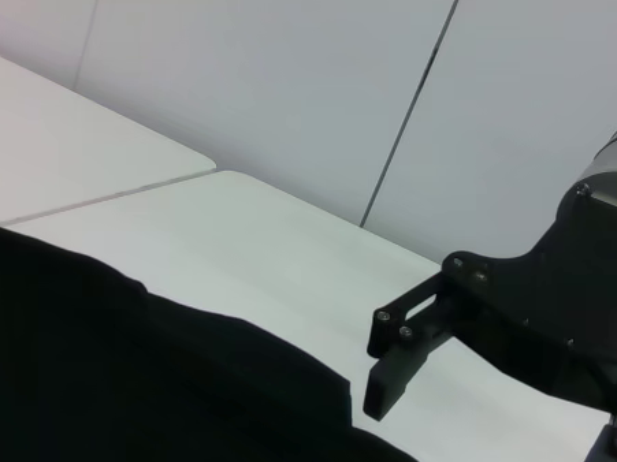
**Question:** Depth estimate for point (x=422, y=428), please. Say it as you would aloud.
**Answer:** Five hundred thirty-two millimetres.

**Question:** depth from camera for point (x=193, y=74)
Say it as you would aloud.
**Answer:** Nine hundred forty-eight millimetres.

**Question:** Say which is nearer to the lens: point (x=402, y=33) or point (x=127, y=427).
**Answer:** Point (x=127, y=427).

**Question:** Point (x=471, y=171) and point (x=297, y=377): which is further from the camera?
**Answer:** Point (x=471, y=171).

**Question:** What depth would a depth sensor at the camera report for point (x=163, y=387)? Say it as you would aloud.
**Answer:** Four hundred fifty-three millimetres.

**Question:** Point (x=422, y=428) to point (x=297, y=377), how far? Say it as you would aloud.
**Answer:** Ninety millimetres.

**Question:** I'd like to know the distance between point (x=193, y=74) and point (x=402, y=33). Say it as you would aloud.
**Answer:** Two hundred forty millimetres.

